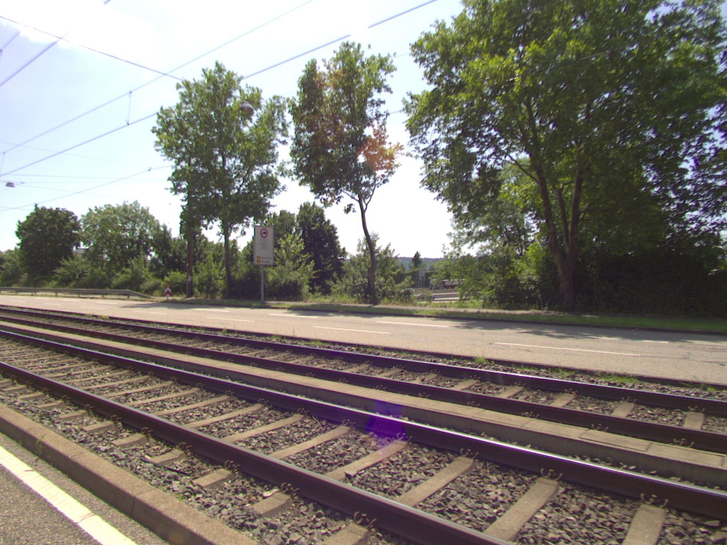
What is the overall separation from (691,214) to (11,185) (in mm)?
42491

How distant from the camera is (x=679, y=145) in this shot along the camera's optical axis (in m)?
20.6

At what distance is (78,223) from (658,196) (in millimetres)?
61553

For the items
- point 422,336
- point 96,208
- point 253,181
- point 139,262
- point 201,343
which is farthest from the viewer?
point 96,208

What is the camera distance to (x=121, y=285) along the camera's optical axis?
4530 centimetres

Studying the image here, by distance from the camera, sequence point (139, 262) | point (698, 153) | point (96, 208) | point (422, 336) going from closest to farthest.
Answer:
point (422, 336), point (698, 153), point (139, 262), point (96, 208)

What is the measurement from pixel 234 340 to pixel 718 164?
24.2 meters

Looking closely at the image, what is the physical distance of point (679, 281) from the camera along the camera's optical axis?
2411 cm

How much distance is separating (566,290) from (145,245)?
130 ft

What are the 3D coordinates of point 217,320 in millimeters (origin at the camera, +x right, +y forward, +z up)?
(-5554, 18147, -1764)

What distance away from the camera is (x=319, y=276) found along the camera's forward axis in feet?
179

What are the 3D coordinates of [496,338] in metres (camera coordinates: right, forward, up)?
(3.50, 13.22, -1.69)

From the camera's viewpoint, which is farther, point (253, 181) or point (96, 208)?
point (96, 208)

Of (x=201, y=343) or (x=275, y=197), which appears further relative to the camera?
(x=275, y=197)

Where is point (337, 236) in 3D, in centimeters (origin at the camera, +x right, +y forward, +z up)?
(-325, 5950, 429)

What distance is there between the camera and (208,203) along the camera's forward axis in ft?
115

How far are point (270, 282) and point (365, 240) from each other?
29.3ft

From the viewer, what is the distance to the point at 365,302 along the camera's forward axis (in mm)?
31167

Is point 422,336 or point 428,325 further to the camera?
point 428,325

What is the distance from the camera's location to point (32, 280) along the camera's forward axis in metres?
54.9

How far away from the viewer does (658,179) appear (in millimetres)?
23264

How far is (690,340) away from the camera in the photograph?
13.3 m

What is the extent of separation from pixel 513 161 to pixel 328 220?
34088 mm
